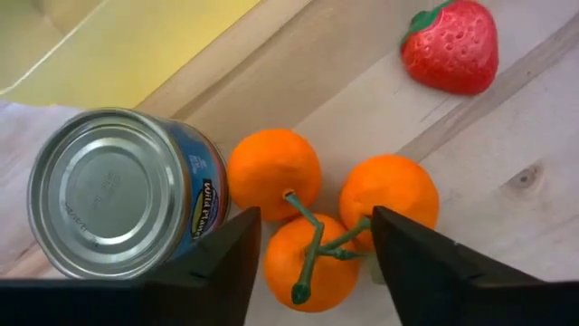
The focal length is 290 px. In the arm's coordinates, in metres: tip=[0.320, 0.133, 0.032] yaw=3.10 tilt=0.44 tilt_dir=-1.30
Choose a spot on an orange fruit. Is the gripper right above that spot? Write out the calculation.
Orange fruit: pixel (389, 182)
Where the gripper would land: (320, 214)
Offset right in the picture ≈ 0.028 m
Offset up in the picture ≈ 0.013 m
Picture right, in the arm's axes = (cos(yaw), sin(yaw)) = (cos(3.10), sin(3.10)) = (-0.999, 0.042)
Picture up, in the arm's axes = (-sin(yaw), cos(yaw)) = (-0.042, -0.999)
Move = offset right · picture right + offset up · picture up = 0.028 · (-0.999, 0.042) + 0.013 · (-0.042, -0.999) = (-0.029, -0.012) m
Goal = tip + move = (0.320, 0.133) + (-0.029, -0.012) = (0.291, 0.121) m
Length of the move = √((-0.029)² + (-0.012)²) = 0.031 m
Lined up (within 0.02 m)? 0.031 ≥ 0.02, so no
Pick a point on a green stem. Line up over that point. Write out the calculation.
Green stem: pixel (302, 286)
Where the gripper would land: (320, 214)
Offset right in the picture ≈ -0.002 m
Offset up in the picture ≈ -0.015 m
Picture right, in the arm's axes = (cos(yaw), sin(yaw)) = (cos(3.10), sin(3.10)) = (-0.999, 0.042)
Picture up, in the arm's axes = (-sin(yaw), cos(yaw)) = (-0.042, -0.999)
Move = offset right · picture right + offset up · picture up = -0.002 · (-0.999, 0.042) + (-0.015) · (-0.042, -0.999) = (0.003, 0.015) m
Goal = tip + move = (0.320, 0.133) + (0.003, 0.015) = (0.323, 0.148) m
Length of the move = √(0.003² + 0.015²) = 0.015 m
Lined up before moving (within 0.02 m)? 0.015 < 0.02, so yes
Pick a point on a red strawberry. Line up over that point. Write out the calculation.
Red strawberry: pixel (449, 42)
Where the gripper would land: (320, 214)
Offset right in the picture ≈ 0.059 m
Offset up in the picture ≈ 0.077 m
Picture right, in the arm's axes = (cos(yaw), sin(yaw)) = (cos(3.10), sin(3.10)) = (-0.999, 0.042)
Picture up, in the arm's axes = (-sin(yaw), cos(yaw)) = (-0.042, -0.999)
Move = offset right · picture right + offset up · picture up = 0.059 · (-0.999, 0.042) + 0.077 · (-0.042, -0.999) = (-0.062, -0.074) m
Goal = tip + move = (0.320, 0.133) + (-0.062, -0.074) = (0.258, 0.059) m
Length of the move = √((-0.062)² + (-0.074)²) = 0.097 m
Lined up before moving (within 0.02 m)? 0.097 ≥ 0.02, so no
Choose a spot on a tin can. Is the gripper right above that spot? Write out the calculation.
Tin can: pixel (129, 196)
Where the gripper would land: (320, 214)
Offset right in the picture ≈ -0.081 m
Offset up in the picture ≈ 0.008 m
Picture right, in the arm's axes = (cos(yaw), sin(yaw)) = (cos(3.10), sin(3.10)) = (-0.999, 0.042)
Picture up, in the arm's axes = (-sin(yaw), cos(yaw)) = (-0.042, -0.999)
Move = offset right · picture right + offset up · picture up = -0.081 · (-0.999, 0.042) + 0.008 · (-0.042, -0.999) = (0.081, -0.011) m
Goal = tip + move = (0.320, 0.133) + (0.081, -0.011) = (0.401, 0.122) m
Length of the move = √(0.081² + (-0.011)²) = 0.082 m
Lined up (within 0.02 m)? 0.082 ≥ 0.02, so no
